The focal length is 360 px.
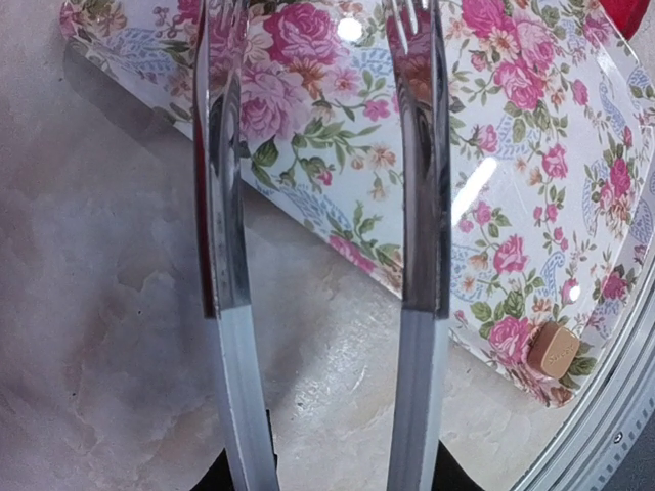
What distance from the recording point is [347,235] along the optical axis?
123mm

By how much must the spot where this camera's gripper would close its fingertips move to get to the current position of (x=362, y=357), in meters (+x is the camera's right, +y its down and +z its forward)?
(0.012, -0.007, 0.044)

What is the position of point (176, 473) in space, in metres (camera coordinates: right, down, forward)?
(-0.066, 0.098, 0.125)

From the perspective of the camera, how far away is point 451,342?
14.7 cm

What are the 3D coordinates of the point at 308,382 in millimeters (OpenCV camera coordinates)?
(-8, 53, 134)

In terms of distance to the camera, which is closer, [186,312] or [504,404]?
[186,312]

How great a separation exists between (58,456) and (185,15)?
7.67 inches

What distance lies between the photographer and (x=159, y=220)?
11.7 cm

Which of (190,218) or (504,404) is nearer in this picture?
(190,218)

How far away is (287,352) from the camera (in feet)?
0.431

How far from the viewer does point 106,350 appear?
0.381 feet

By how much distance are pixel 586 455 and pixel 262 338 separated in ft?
0.812

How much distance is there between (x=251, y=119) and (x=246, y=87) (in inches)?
0.48

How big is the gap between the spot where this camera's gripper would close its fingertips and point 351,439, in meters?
0.057

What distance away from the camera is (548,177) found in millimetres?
147

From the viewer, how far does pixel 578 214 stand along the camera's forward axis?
0.505 ft

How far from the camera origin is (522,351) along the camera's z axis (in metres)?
0.154

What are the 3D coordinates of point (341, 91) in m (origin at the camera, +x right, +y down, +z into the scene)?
(0.005, -0.056, 0.124)

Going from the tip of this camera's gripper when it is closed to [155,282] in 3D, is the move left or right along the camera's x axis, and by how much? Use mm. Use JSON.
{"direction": "left", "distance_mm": 63}

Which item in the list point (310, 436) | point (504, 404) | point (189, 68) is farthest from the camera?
point (504, 404)

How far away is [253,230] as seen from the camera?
12.5 centimetres

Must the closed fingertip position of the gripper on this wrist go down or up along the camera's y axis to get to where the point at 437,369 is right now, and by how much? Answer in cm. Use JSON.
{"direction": "up", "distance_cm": 3.2}

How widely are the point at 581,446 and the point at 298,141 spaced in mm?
262

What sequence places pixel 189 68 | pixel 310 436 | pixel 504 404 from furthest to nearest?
pixel 504 404 → pixel 310 436 → pixel 189 68

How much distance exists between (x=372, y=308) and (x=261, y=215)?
54 millimetres

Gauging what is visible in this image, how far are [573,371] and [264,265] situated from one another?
0.169 m

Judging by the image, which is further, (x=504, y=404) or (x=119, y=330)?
(x=504, y=404)
